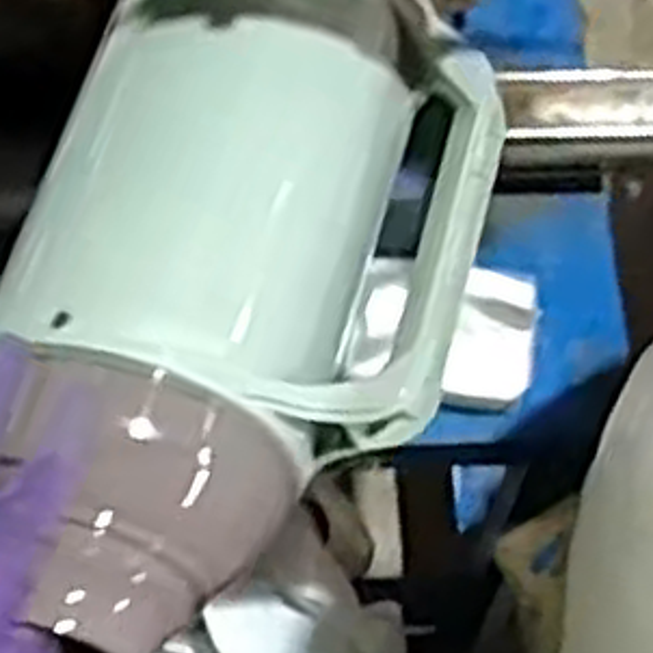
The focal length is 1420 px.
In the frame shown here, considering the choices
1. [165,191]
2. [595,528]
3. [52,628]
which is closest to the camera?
[52,628]

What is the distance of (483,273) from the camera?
91.6 cm

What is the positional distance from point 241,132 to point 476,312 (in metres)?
0.271

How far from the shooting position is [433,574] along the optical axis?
1524mm

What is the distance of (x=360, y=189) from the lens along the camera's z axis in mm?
671

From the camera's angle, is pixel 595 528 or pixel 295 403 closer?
pixel 295 403

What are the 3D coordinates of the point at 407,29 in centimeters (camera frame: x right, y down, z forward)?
(3.9, -14.3, 68.9)

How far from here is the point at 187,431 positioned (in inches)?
23.31

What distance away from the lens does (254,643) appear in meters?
1.305

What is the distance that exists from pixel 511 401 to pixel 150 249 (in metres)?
0.350

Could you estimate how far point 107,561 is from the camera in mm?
571

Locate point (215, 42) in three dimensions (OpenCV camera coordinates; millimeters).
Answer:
(-50, -128, 646)

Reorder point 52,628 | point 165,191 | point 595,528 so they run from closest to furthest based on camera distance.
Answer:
point 52,628 → point 165,191 → point 595,528

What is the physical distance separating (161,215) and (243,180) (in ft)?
0.135

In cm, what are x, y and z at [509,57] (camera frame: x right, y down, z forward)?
(13.0, -19.2, 101.8)

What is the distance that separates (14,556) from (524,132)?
0.525 meters

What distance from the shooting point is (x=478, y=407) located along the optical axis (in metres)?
0.901

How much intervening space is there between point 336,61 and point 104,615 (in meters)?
0.270

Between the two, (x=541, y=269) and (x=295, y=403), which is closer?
(x=295, y=403)

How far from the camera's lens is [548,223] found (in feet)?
3.207

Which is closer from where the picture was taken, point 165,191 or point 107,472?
point 107,472

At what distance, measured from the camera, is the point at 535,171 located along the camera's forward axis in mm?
992

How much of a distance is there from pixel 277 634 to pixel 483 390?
49.8 cm
